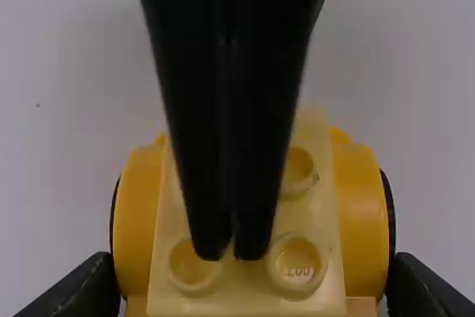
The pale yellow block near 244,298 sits 2.3 centimeters from the gripper's fingertips.
